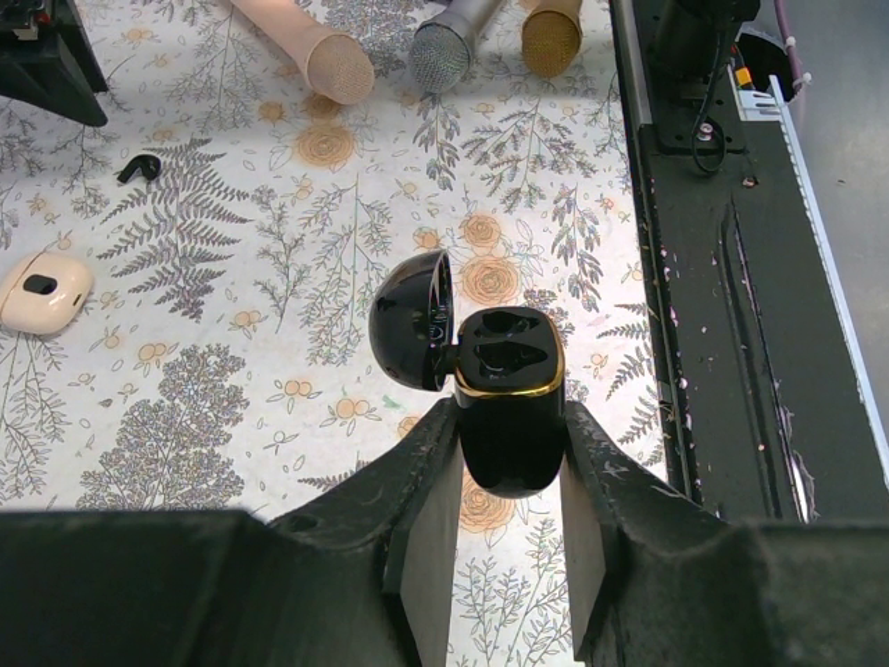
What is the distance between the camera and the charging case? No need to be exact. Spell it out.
Fourteen inches
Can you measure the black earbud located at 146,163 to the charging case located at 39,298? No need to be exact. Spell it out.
Five inches
